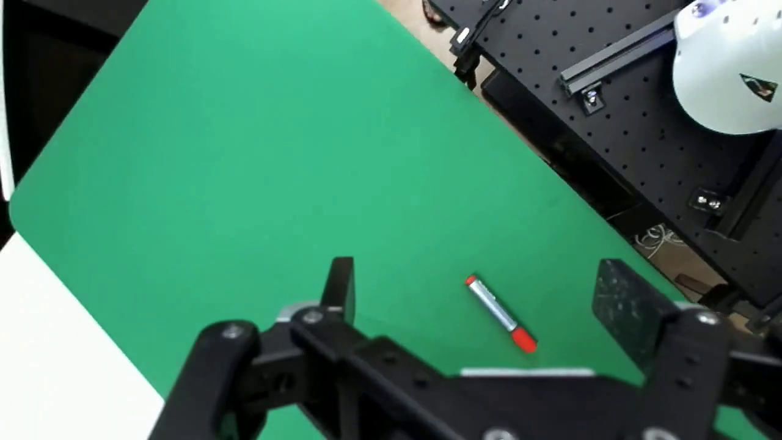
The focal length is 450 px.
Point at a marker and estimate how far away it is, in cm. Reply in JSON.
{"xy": [522, 340], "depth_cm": 59.9}
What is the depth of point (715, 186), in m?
0.544
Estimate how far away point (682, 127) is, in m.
0.544
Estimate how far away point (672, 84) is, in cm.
54.0
